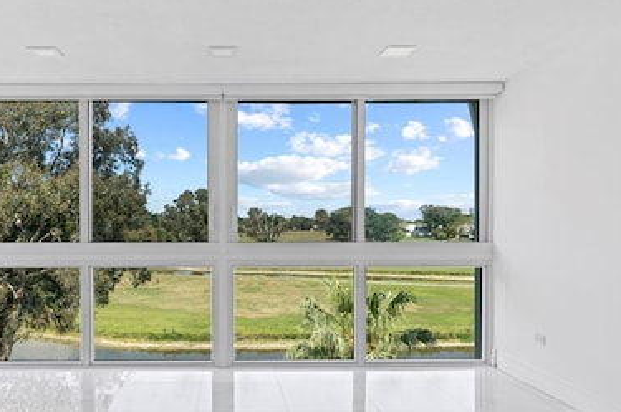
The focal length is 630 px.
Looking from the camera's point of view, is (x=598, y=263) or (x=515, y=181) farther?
(x=515, y=181)

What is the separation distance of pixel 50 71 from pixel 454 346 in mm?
4659

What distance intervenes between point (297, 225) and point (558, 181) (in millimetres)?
2339

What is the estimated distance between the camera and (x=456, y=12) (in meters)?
4.14

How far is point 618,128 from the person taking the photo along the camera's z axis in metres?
4.53

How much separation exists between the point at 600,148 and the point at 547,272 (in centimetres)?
118

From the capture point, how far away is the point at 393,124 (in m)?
6.49

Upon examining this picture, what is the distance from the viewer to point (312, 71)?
553 centimetres

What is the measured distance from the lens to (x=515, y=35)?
470cm

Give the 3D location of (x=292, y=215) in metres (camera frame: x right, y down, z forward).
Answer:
(-0.19, 0.10, 6.27)

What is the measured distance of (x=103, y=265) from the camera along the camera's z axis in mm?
5903

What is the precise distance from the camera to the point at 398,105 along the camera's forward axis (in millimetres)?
6496

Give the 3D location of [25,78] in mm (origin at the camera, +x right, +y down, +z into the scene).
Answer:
(-2556, -1151, 5406)

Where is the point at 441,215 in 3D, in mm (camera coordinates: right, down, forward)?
(1284, 108, 6487)

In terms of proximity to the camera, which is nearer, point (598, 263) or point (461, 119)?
point (598, 263)

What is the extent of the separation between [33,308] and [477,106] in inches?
192

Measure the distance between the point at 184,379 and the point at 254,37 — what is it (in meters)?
3.03

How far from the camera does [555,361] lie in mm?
5264

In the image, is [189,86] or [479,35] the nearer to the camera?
[479,35]

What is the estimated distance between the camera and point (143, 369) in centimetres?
585

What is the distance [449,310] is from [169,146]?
3.25m
